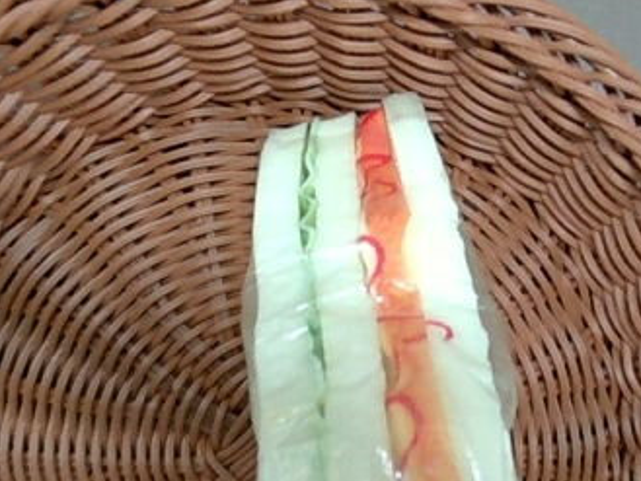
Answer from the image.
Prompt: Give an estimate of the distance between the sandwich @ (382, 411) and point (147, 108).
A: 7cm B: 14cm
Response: B

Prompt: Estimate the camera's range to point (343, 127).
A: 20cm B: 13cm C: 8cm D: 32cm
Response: A

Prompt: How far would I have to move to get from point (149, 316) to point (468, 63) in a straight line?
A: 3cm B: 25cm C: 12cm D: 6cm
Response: C

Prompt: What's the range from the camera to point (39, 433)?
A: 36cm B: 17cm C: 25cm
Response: C

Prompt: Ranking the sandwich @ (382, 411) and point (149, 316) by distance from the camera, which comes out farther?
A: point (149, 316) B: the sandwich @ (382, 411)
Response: A

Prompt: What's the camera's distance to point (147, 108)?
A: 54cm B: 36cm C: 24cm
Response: C

